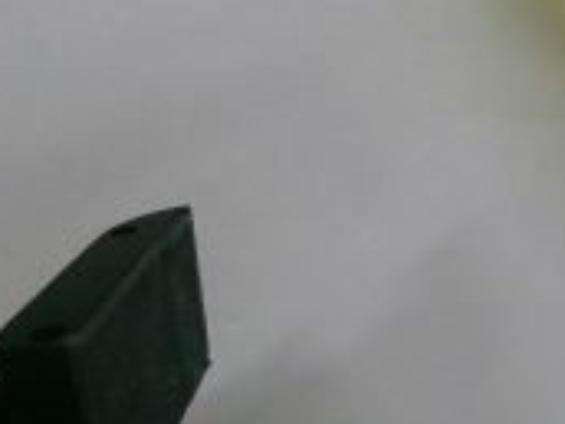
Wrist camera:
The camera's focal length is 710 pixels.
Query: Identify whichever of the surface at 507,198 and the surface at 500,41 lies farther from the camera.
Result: the surface at 500,41
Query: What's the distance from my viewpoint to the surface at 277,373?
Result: approximately 130 millimeters
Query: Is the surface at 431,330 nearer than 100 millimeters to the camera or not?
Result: nope
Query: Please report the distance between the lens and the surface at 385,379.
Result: approximately 133 millimeters
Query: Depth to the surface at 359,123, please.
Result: approximately 172 millimeters
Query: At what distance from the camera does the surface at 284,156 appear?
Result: approximately 162 millimeters
